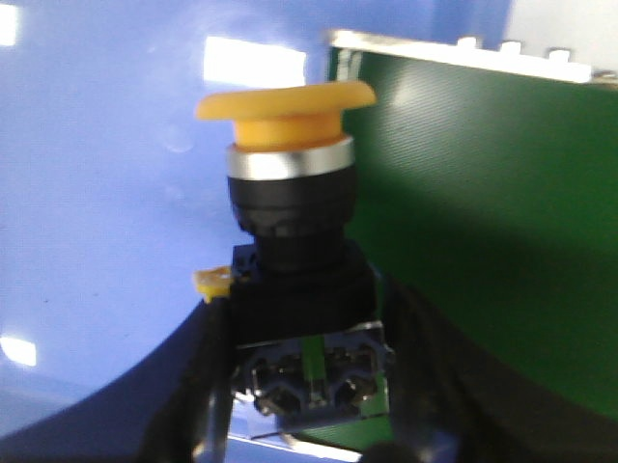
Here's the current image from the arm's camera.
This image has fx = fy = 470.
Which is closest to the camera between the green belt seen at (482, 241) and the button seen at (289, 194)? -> the button
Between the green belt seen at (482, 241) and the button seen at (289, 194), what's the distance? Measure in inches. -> 3.1 in
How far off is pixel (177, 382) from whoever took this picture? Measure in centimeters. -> 7.5 cm
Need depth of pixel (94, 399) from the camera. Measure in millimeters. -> 71 mm
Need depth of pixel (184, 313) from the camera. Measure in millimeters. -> 202 mm
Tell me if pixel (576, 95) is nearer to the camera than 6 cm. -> no
